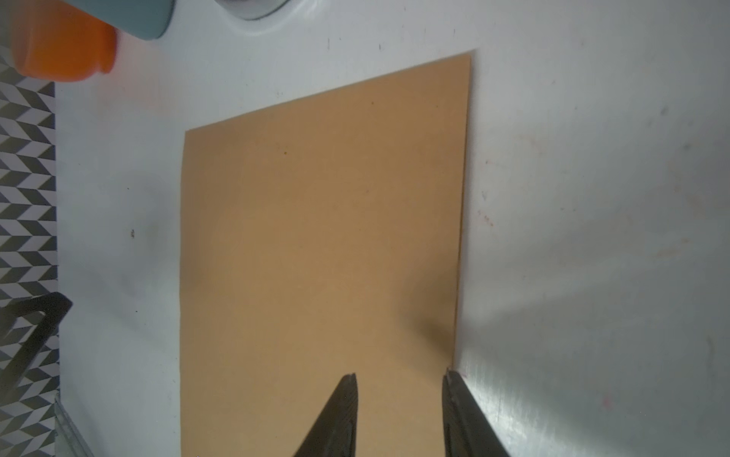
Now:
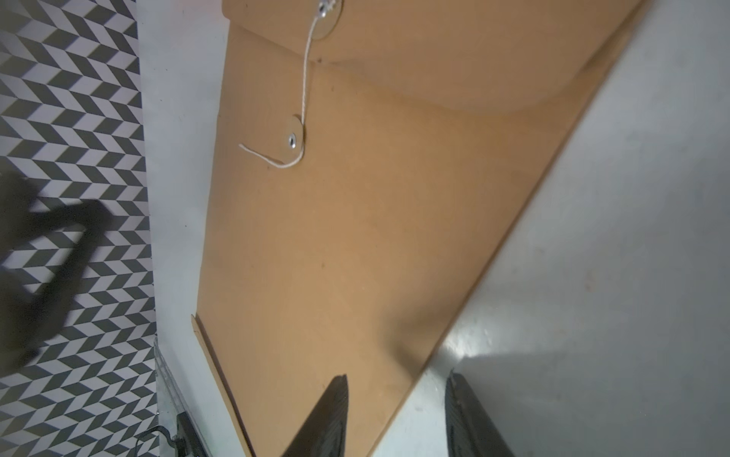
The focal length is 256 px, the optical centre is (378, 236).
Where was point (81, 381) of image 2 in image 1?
out of view
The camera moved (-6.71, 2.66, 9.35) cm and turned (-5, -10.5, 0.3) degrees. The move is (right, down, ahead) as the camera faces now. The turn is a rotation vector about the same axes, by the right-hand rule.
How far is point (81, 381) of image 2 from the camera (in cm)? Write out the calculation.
Same point in image 1: out of view, so can't triangulate
Depth: about 46.1 cm
